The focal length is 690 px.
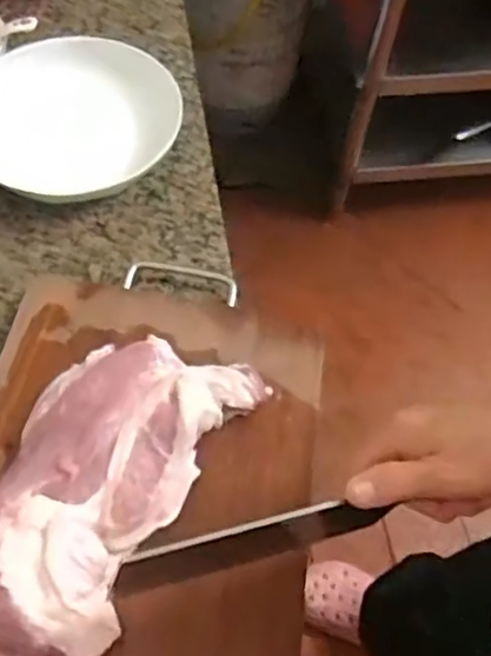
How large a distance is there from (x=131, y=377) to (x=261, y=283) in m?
1.010

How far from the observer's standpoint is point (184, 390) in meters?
0.521

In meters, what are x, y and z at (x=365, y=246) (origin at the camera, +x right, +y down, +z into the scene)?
(0.292, -0.203, 1.690)

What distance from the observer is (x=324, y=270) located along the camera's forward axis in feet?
5.280

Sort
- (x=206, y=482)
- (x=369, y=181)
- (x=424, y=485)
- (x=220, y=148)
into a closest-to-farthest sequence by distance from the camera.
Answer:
(x=424, y=485)
(x=206, y=482)
(x=369, y=181)
(x=220, y=148)

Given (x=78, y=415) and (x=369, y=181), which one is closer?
(x=78, y=415)

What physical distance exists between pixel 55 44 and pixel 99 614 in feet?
1.830

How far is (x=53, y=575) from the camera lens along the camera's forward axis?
0.441m

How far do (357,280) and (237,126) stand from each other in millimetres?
486

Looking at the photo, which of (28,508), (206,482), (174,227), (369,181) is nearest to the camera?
(28,508)

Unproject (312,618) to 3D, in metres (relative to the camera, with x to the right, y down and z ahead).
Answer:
(0.105, 0.460, 1.217)

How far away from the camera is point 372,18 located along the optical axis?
4.779 ft

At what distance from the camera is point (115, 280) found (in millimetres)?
641

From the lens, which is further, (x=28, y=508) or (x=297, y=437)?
(x=297, y=437)

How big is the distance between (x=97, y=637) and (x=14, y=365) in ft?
0.684

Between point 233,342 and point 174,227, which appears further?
point 174,227

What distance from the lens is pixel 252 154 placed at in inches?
68.51

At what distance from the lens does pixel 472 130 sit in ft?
4.905

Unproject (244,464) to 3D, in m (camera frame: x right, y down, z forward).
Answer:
(-0.002, 0.100, 0.548)

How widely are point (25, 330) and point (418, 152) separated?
117.2cm

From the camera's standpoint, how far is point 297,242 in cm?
161.5

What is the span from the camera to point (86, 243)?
64.8 cm

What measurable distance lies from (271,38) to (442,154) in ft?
1.536
